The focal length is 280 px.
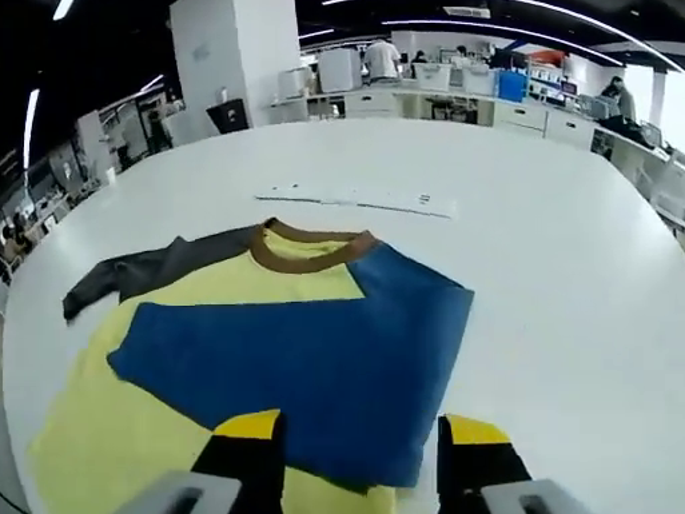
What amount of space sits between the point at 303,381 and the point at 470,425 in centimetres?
11.4

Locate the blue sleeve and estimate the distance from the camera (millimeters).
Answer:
[305,363], 178 millimeters

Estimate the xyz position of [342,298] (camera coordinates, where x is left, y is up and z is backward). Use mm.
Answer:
(0, -33, -224)

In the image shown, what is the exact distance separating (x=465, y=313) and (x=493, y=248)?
0.101 m

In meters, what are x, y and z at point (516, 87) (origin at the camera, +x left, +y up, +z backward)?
(-1.243, 1.307, -1.519)

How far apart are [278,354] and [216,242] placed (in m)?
0.199

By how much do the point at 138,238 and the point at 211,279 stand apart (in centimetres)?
27.7

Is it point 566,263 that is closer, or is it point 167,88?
point 566,263

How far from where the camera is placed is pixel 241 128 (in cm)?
235.0

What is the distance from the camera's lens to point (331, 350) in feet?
0.604

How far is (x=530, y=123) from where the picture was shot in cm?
150.3

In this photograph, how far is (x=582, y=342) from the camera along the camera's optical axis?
15.2 cm

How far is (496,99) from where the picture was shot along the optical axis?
1.546m

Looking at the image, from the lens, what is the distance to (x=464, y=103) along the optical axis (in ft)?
11.672

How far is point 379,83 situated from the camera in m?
2.333

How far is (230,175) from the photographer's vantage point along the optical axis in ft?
1.851

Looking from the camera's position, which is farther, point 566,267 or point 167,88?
point 167,88

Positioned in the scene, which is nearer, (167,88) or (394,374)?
(394,374)
